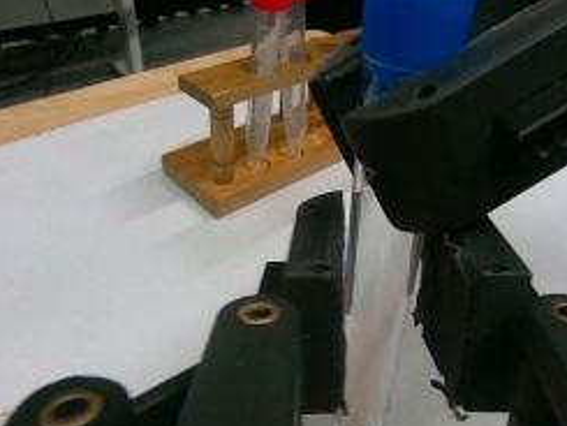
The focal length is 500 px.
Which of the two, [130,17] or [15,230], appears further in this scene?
[130,17]

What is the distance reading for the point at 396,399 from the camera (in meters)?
0.231

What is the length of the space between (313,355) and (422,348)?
0.191 m

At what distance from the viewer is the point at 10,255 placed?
0.302m

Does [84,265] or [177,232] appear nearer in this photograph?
[84,265]

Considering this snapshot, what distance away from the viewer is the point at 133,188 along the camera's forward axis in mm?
355

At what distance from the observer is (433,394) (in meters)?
0.233

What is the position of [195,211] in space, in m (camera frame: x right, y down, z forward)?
(-0.056, -0.001, 0.337)

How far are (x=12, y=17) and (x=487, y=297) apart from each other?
1.818m

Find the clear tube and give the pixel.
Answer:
[376, 322]

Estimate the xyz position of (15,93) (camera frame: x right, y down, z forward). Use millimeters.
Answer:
(-892, -399, 1785)

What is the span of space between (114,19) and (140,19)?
12.3 centimetres

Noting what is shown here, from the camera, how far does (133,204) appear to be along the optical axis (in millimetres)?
340

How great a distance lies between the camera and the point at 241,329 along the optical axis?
0.068 meters

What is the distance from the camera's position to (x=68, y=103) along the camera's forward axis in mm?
491

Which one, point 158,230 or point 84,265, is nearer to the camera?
point 84,265

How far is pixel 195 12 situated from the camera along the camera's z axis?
2473 millimetres

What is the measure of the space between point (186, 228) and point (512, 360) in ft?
0.877
